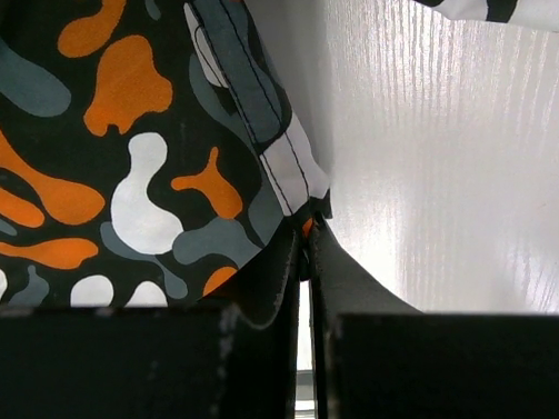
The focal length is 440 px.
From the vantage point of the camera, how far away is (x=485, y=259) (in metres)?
0.198

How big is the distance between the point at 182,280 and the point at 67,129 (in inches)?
3.14

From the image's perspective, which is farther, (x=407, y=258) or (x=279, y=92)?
(x=407, y=258)

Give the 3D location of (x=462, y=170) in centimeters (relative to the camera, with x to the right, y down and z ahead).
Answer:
(7.8, -1.7, 17.1)

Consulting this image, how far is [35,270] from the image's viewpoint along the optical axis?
19.5 cm

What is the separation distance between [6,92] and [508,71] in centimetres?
18.1

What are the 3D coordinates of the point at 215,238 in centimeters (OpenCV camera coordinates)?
(-2.7, 1.2, 17.7)

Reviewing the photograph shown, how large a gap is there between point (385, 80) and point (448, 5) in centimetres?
3.6

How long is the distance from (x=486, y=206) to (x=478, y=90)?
5.5 cm

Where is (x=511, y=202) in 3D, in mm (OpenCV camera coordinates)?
(105, -3, 179)

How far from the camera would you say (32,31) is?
0.135 m

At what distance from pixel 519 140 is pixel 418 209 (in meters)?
0.050

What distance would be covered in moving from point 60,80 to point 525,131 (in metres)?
0.176

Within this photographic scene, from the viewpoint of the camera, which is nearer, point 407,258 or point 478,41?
point 478,41

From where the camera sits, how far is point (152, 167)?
6.29 inches

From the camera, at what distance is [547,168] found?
0.168m

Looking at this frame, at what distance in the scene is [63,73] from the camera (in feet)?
0.466

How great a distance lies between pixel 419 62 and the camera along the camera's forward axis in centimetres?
14.7

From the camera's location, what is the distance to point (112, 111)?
0.148 metres

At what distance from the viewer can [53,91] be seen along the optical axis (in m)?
0.146
